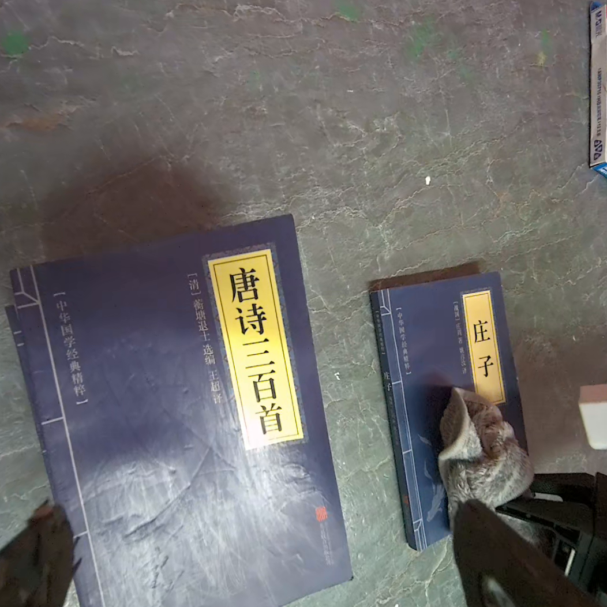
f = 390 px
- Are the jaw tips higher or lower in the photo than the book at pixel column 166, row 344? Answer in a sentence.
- In the photo, the jaw tips appear lower than the book at pixel column 166, row 344.
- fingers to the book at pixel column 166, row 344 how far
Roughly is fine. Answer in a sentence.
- From the end effector fingertips to the book at pixel column 166, row 344 it is 11cm.
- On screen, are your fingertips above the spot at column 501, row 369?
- No.
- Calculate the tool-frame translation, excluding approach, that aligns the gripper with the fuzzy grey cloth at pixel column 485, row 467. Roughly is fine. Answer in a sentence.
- In the gripper's own frame, pointing the fingers straight at the fuzzy grey cloth at pixel column 485, row 467 calls for a shift of 15cm right and 13cm down.
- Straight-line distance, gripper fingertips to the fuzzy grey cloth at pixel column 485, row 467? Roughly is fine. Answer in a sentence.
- The distance separating the fuzzy grey cloth at pixel column 485, row 467 from the fingertips is 24cm.
